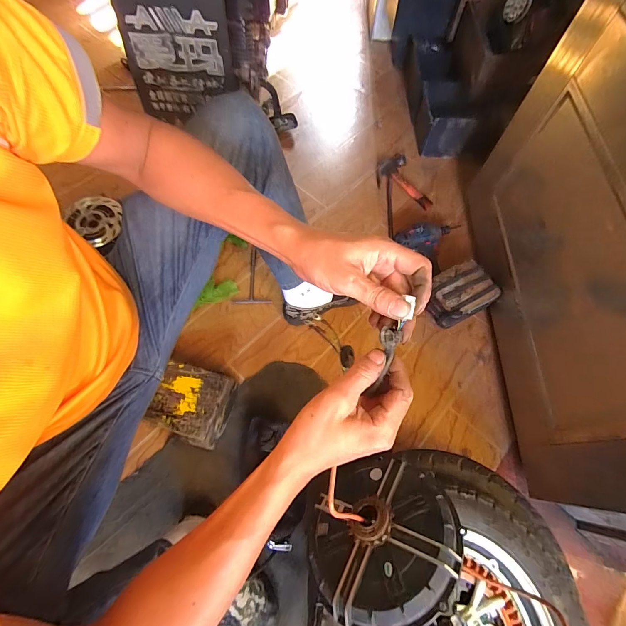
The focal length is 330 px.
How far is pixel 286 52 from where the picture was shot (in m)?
1.386

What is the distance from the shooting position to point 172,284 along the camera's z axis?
1.643 feet

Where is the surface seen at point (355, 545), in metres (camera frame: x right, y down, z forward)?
(0.057, 0.309, 0.439)

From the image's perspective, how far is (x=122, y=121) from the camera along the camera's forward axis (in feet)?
0.999

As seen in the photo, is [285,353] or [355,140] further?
[355,140]

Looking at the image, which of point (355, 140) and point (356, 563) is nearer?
point (356, 563)

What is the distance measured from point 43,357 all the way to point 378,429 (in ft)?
0.919

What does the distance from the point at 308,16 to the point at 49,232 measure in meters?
1.761

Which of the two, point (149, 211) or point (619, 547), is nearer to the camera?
point (149, 211)

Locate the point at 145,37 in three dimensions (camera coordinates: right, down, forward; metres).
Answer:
(-0.268, -0.441, 0.528)

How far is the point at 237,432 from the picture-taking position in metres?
0.729

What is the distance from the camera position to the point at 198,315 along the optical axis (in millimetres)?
807

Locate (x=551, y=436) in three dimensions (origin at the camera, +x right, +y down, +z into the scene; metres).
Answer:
(0.440, 0.227, 0.608)

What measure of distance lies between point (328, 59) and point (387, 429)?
5.237 ft

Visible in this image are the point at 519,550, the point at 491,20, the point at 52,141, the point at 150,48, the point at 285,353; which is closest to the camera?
the point at 52,141

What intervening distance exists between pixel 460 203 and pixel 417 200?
0.141 m

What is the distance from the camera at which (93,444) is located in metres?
0.409

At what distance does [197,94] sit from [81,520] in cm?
67.1

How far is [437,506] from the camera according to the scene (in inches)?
17.45

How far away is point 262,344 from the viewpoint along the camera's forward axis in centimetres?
80.6

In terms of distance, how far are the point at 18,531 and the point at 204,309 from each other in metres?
0.546

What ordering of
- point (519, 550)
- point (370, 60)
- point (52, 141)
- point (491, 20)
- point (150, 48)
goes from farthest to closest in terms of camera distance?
point (370, 60) > point (491, 20) > point (150, 48) > point (519, 550) > point (52, 141)

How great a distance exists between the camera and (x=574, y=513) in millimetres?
647
